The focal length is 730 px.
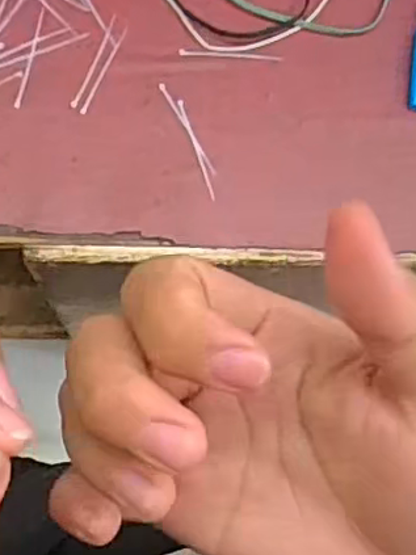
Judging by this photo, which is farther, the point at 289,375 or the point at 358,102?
the point at 358,102

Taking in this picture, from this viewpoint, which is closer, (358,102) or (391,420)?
(391,420)

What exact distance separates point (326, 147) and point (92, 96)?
21.5 cm

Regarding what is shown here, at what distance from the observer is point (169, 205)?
2.128ft

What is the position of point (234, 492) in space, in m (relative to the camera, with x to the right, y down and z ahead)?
(0.007, 0.060, 0.200)

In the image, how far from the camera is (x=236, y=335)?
156 millimetres

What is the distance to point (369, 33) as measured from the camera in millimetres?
689

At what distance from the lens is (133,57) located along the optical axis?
665mm

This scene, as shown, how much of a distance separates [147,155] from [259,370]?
1.705 ft

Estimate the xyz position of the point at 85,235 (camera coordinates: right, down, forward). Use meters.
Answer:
(-0.107, -0.036, 0.638)

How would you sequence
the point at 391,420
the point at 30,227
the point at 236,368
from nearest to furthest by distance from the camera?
the point at 236,368, the point at 391,420, the point at 30,227

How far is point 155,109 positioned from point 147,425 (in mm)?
541

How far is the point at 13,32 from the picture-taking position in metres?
0.663

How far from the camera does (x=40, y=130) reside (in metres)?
0.649

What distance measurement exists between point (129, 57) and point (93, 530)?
21.82 inches

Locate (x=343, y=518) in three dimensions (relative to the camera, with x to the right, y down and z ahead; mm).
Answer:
(36, 64, 193)

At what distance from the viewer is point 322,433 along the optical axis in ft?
0.623

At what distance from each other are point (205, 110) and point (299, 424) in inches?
20.06

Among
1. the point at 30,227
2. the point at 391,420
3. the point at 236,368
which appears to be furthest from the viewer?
the point at 30,227

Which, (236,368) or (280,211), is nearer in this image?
(236,368)

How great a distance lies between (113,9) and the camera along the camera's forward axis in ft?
2.213

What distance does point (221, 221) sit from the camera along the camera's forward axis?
64.7cm

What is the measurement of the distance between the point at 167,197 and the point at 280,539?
1.563ft
